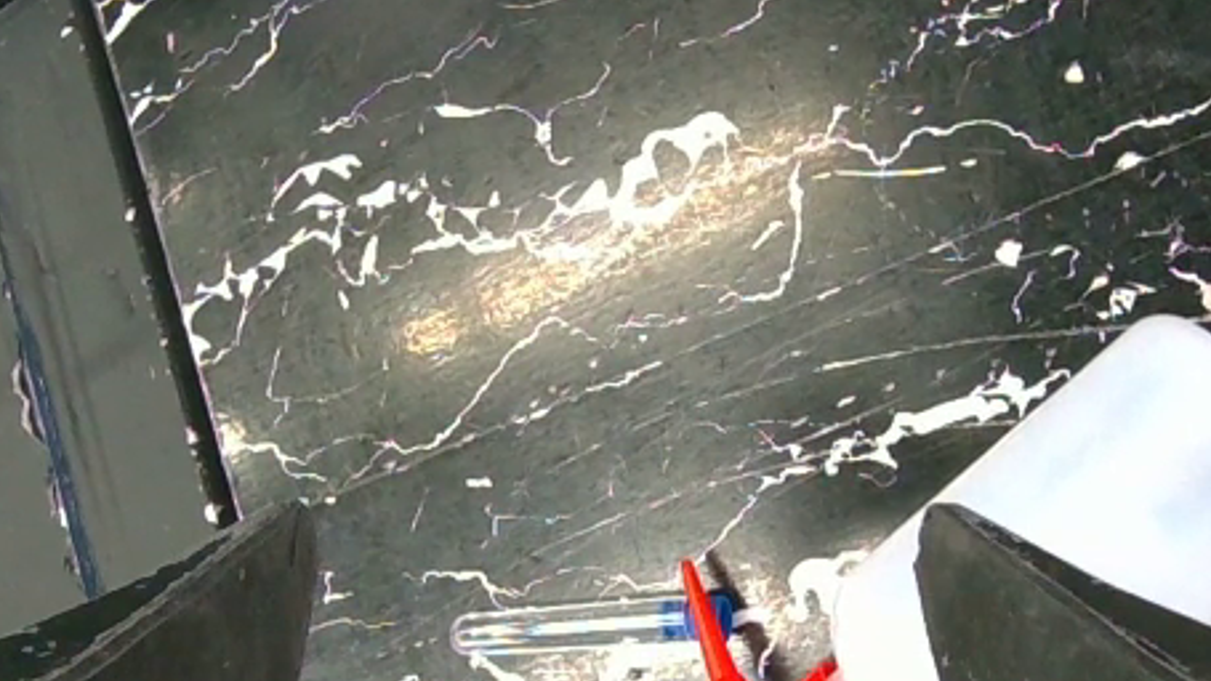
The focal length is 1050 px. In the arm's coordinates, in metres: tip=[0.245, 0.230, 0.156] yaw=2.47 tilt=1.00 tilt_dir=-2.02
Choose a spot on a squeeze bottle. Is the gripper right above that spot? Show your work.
Squeeze bottle: pixel (1175, 474)
Where the gripper would land: (795, 507)
Gap right in the picture ≈ 0.088 m
Gap up in the picture ≈ 0.007 m
Picture right, in the arm's axes = (cos(yaw), sin(yaw)) = (cos(2.47), sin(2.47)) = (-0.783, 0.622)
Picture up, in the arm's axes = (-sin(yaw), cos(yaw)) = (-0.622, -0.783)
Move = gap right * picture right + gap up * picture up = 0.088 * (-0.783, 0.622) + 0.007 * (-0.622, -0.783) = (-0.073, 0.049) m
New position = tip + move = (0.245, 0.230) + (-0.073, 0.049) = (0.172, 0.279) m
Distance to move = sqrt((-0.073)^2 + 0.049^2) = 0.088 m
Lined up (within 0.02 m)? 0.088 >= 0.02, so no
